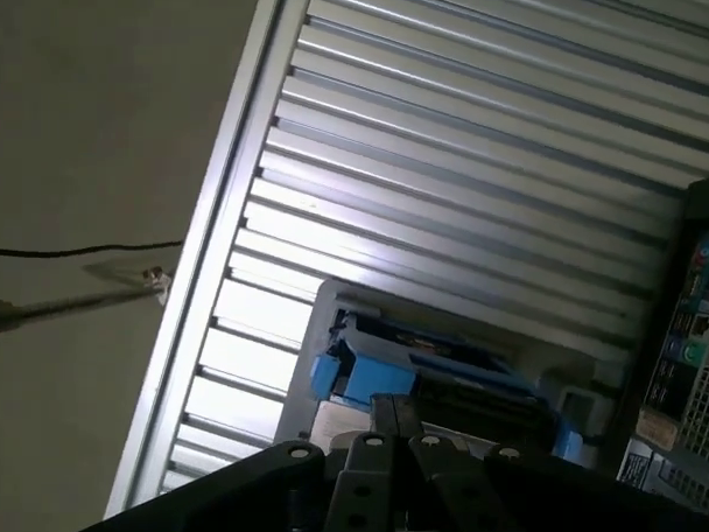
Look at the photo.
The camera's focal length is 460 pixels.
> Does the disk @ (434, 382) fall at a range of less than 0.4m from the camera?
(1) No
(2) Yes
2
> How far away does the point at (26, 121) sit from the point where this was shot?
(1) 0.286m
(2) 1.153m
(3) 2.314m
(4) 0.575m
2
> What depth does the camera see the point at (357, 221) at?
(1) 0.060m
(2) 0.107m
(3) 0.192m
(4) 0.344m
4
